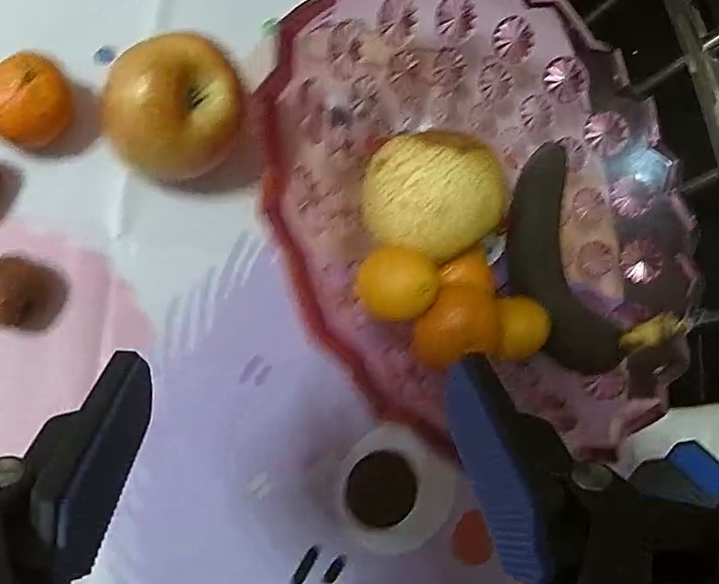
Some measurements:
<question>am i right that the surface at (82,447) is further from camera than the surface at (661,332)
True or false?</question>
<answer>False.</answer>
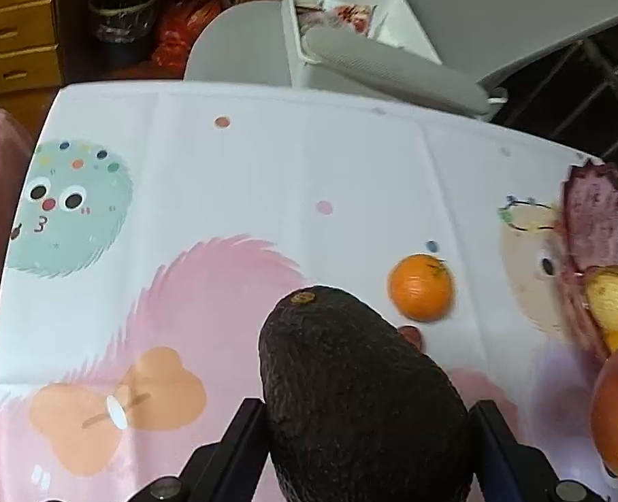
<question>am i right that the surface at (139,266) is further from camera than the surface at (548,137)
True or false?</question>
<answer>False.</answer>
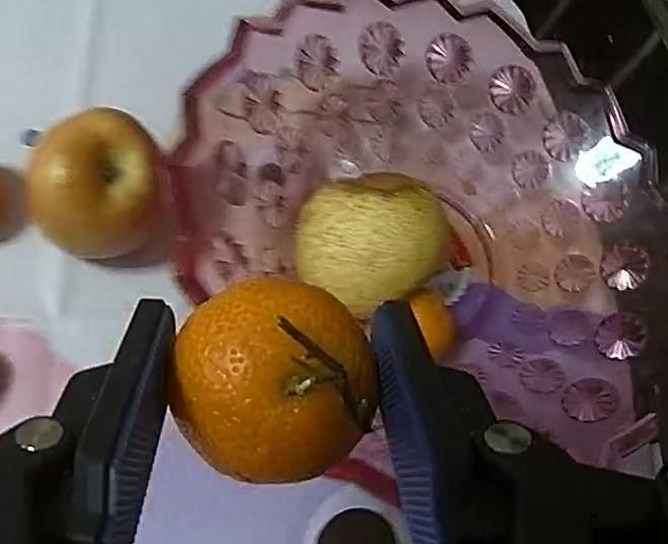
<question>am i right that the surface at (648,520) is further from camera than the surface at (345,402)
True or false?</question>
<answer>False.</answer>
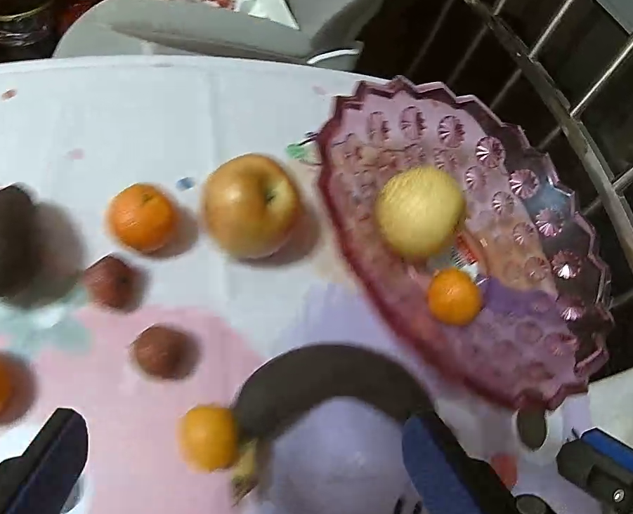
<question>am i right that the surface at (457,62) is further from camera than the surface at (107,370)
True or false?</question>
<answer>True.</answer>
